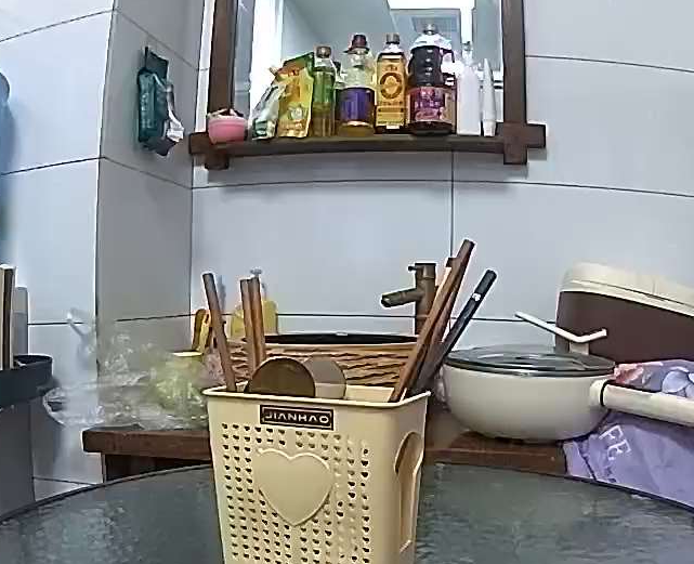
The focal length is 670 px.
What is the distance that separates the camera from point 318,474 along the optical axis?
1.333ft

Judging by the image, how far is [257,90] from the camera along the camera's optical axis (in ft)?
5.072

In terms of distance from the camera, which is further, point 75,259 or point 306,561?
point 75,259

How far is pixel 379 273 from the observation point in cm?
146.2

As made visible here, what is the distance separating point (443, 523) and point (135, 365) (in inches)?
27.66

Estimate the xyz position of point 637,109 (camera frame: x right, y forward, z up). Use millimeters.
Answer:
(635, 1364, 410)

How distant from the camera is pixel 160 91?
50.38 inches

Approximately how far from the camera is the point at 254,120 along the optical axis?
1415 mm

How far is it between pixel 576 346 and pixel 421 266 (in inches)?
15.83

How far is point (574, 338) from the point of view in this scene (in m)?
1.030

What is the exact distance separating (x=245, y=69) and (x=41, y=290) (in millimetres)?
723

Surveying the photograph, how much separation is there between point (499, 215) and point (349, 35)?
0.554 meters

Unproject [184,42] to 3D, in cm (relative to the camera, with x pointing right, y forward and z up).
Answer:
(-37.7, 147.9, 57.8)

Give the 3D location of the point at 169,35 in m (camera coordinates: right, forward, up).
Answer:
(-0.394, 1.402, 0.571)

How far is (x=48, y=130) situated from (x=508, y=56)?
0.959 metres

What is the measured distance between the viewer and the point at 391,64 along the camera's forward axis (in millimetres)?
1387

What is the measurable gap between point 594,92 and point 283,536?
128.2 centimetres

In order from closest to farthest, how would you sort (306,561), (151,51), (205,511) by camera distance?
(306,561)
(205,511)
(151,51)

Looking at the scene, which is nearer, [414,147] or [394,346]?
[394,346]

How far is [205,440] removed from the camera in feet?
3.362

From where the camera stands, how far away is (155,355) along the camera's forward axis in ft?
3.880

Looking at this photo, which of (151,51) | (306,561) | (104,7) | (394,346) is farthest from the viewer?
(151,51)
